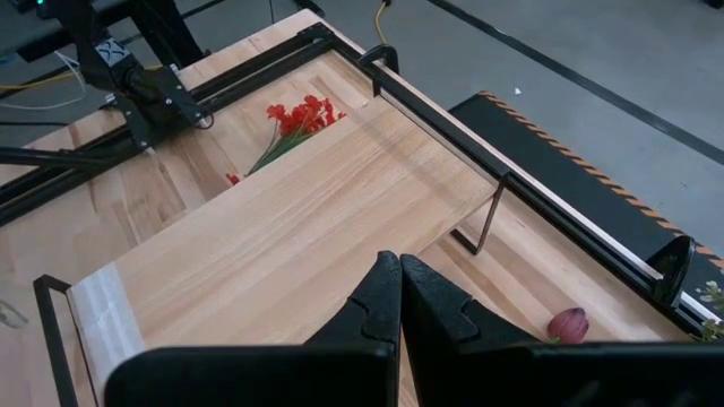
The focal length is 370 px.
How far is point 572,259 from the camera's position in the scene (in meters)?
0.470

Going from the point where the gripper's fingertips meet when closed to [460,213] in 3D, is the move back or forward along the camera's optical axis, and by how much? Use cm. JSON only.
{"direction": "forward", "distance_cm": 25.6}

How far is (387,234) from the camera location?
0.360m

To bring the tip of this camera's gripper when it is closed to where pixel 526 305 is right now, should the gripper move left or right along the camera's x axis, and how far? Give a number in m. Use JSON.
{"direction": "right", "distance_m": 0.183}

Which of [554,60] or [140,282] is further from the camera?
[554,60]

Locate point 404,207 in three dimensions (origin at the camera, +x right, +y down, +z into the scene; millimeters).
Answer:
(36, 5, 375)

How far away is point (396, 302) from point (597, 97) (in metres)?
2.192

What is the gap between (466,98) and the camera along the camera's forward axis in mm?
1942

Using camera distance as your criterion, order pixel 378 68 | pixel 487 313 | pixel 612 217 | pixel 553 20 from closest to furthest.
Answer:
pixel 487 313, pixel 378 68, pixel 612 217, pixel 553 20

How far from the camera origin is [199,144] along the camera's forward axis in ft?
2.180

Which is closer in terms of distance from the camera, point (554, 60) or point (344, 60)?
point (344, 60)

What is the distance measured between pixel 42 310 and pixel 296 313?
22.5cm

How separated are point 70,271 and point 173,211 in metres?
0.168

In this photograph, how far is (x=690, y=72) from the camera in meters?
1.872

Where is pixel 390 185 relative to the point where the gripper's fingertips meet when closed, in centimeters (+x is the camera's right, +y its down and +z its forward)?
(1.2, -3.6, 28.2)

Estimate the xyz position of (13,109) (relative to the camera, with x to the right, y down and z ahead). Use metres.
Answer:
(-2.187, -0.574, 2.216)

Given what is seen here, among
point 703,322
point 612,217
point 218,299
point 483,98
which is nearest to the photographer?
point 218,299

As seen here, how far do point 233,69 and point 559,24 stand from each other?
2.186m

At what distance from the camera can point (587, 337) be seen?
42.0 centimetres

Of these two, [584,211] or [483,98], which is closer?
[584,211]

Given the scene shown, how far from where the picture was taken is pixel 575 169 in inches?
63.26

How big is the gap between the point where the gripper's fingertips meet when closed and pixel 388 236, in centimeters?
25.0

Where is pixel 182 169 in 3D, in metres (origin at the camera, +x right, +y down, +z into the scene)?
(-0.328, -0.059, 0.637)

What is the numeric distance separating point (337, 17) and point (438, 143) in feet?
7.886

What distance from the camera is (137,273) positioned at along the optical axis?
1.203 feet

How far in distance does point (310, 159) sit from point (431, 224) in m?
0.159

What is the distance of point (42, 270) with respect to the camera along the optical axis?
552mm
